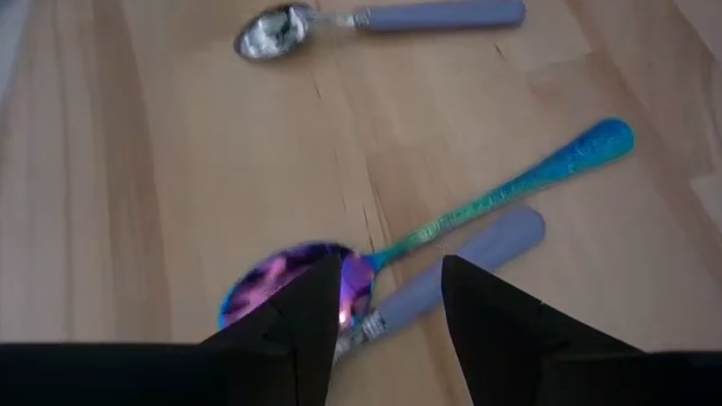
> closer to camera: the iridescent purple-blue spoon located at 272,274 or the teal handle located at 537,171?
iridescent purple-blue spoon
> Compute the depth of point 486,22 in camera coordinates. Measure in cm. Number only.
20.9
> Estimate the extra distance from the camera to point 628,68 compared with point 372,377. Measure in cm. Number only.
3.4
